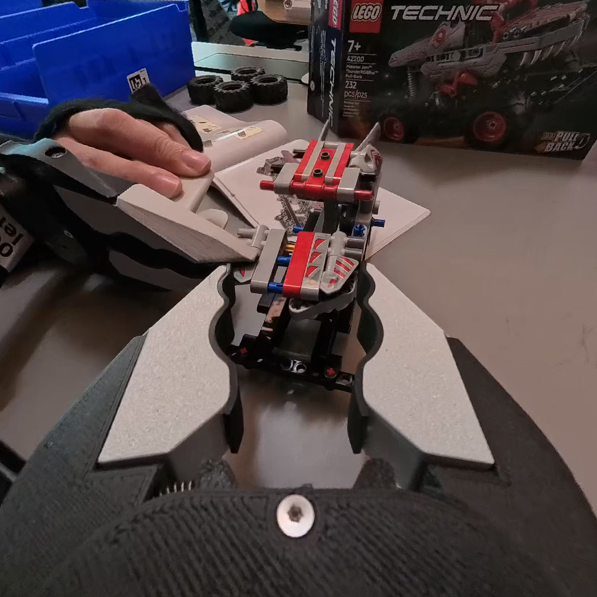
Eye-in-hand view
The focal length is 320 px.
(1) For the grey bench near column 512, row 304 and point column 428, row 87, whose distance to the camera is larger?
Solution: point column 428, row 87
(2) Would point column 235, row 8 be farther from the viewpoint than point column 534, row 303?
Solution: yes
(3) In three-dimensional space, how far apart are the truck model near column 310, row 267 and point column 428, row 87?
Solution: 30.3 cm
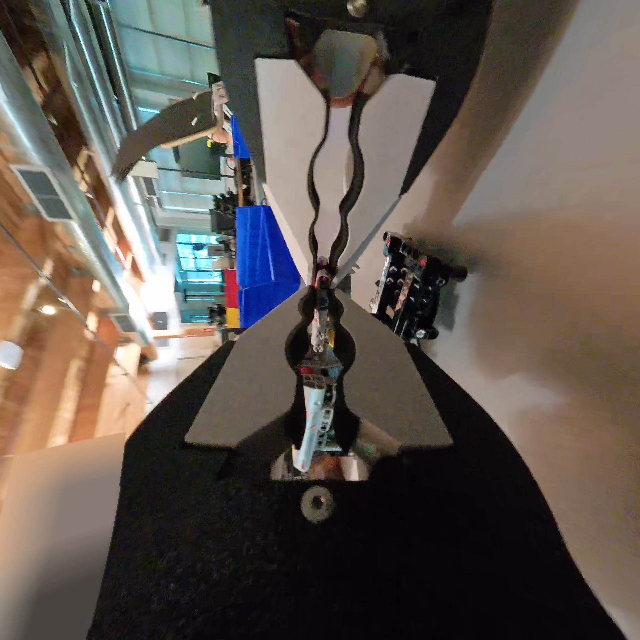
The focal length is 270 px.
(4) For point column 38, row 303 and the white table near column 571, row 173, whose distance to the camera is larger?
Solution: point column 38, row 303
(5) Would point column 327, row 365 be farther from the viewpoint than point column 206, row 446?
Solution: yes
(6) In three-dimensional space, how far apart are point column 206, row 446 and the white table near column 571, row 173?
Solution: 15.2 cm
